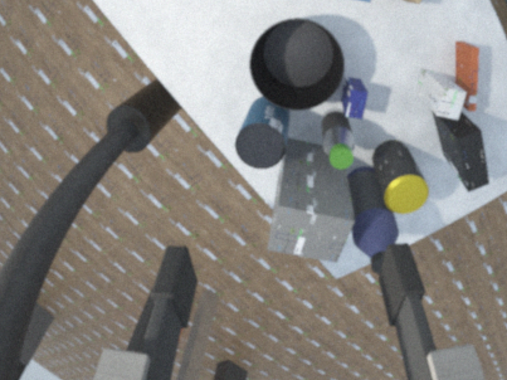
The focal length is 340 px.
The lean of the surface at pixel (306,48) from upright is 90°.
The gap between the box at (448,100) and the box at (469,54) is 27 millimetres.
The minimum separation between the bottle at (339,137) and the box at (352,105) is 13 millimetres.
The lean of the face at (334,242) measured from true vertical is 90°.
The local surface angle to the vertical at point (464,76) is 1°.
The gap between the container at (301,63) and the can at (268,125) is 15 millimetres.
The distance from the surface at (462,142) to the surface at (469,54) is 128 millimetres.
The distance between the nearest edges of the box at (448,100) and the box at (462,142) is 19 millimetres.
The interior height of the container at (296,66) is 82 millimetres.
